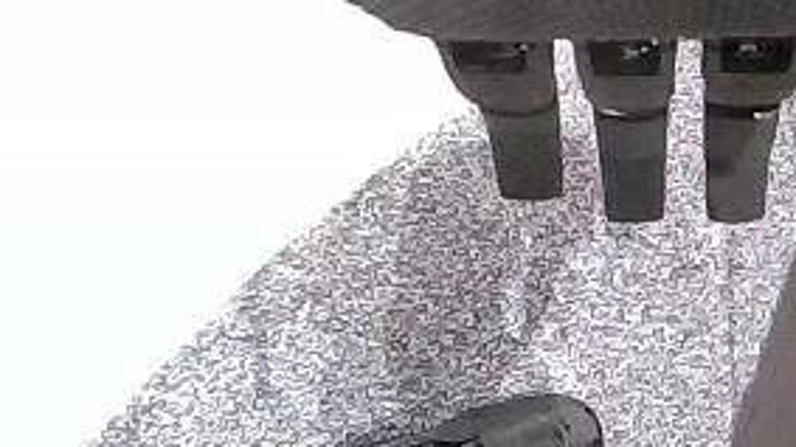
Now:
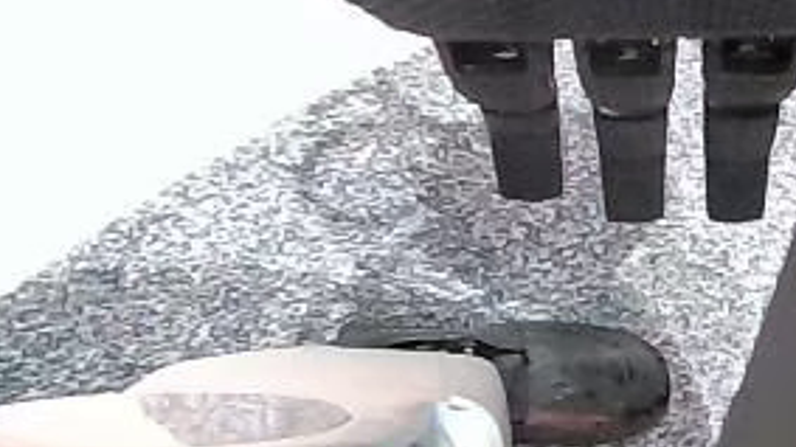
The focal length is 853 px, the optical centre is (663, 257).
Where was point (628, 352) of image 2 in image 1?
[560, 414]
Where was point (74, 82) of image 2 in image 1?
[47, 316]
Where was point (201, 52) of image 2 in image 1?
[146, 262]
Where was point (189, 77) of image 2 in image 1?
[142, 286]
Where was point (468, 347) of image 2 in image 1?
out of view
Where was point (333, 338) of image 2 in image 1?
out of view
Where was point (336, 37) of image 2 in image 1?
[256, 221]
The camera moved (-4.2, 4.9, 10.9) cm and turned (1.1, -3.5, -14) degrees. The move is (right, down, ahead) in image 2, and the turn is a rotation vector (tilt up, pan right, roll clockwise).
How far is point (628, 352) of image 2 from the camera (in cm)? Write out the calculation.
Match in image 1: (560, 414)
Lens distortion: small
With the camera's turn undone = (560, 414) rotated by (-1.1, 3.5, 14) degrees = (575, 406)
Shift in y = 406 - 352 = 54 px
Pixels from centre = 406 - 257 = 149 px
Depth = (focal length * move down - pixels from centre * move ahead) / shift = (853 * 4.9 - 149 * 10.9) / 54 = (4179.7 - 1624.1) / 54 = 2555.6 / 54 = 47.3 cm
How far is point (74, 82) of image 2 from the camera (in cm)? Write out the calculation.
Match in image 1: (47, 316)
Lens distortion: small
With the camera's turn undone = (47, 316) rotated by (-1.1, 3.5, 14) degrees = (125, 191)
Shift in y = 191 - 82 = 109 px
Pixels from centre = 191 - 257 = -66 px
Depth = (focal length * move down - pixels from centre * move ahead) / shift = (853 * 4.9 - (-66) * 10.9) / 109 = (4179.7 - (-719.4)) / 109 = 4899.1 / 109 = 44.9 cm
